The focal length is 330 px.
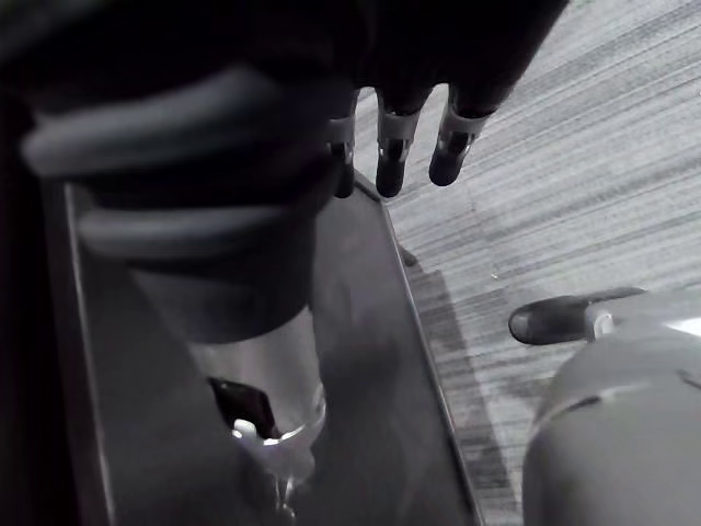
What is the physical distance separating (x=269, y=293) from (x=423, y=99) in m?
0.077

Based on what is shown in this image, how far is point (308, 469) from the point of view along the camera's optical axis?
14.2cm

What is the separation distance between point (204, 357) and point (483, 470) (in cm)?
64.4

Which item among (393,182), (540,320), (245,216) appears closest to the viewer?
(245,216)

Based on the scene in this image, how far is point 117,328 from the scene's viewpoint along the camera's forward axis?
0.115 meters

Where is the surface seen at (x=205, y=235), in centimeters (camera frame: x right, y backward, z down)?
(-2.5, -6.0, -0.7)

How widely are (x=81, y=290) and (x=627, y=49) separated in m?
0.775

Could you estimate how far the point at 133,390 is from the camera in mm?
111

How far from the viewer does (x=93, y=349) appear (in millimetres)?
108

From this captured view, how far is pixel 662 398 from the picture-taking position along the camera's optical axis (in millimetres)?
131

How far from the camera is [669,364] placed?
0.479 feet

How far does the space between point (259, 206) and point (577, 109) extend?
68.3 cm

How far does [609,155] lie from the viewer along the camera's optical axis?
1.694 ft

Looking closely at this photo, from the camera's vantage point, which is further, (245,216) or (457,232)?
(457,232)

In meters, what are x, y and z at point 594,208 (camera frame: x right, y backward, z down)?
(0.405, -0.521, -0.107)

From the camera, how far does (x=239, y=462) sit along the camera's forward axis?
131 millimetres

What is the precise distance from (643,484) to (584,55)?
69.0 centimetres

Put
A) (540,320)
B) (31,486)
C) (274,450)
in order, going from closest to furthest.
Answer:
1. (31,486)
2. (274,450)
3. (540,320)

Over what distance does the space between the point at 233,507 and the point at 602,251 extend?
608 millimetres

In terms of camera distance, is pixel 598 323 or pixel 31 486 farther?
pixel 598 323

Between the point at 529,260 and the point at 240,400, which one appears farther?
the point at 529,260

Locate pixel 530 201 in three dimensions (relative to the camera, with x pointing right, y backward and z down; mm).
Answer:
(327, -563, -129)

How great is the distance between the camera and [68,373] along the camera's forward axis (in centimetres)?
10.2
